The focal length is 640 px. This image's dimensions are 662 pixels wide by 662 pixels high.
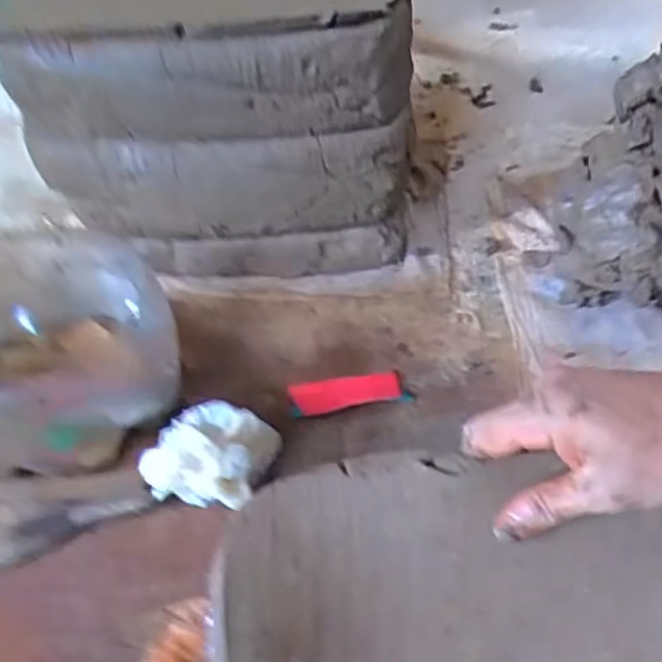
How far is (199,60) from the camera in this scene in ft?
2.21

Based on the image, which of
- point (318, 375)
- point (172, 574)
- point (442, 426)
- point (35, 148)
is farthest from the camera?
point (35, 148)

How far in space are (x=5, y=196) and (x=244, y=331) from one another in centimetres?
48.6

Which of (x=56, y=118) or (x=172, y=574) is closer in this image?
(x=172, y=574)

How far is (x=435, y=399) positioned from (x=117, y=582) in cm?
33.6

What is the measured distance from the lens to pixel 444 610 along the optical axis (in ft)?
1.08

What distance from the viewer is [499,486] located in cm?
32.0

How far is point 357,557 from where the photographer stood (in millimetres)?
333

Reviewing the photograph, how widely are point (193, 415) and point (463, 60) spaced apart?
38.85 inches

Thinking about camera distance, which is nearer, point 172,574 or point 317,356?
point 172,574

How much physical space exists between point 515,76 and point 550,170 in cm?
34.9

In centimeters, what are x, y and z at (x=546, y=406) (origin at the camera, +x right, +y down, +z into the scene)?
(10.5, 3.6, 29.7)

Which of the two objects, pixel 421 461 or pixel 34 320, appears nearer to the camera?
pixel 421 461

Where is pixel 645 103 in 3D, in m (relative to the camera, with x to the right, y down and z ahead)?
(0.302, -0.211, 0.624)

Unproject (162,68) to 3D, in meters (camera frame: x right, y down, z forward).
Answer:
(-0.140, -0.223, 0.694)

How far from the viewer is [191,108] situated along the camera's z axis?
2.406 feet

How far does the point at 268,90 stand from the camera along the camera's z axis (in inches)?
27.35

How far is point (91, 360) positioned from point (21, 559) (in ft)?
0.81

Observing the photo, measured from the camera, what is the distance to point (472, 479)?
319mm

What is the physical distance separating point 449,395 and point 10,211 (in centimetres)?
71.2

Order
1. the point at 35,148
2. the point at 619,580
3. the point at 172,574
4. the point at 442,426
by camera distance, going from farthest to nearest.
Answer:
the point at 35,148 > the point at 442,426 > the point at 172,574 > the point at 619,580

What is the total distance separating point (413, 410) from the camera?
652 mm

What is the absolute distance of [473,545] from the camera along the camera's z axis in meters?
0.33
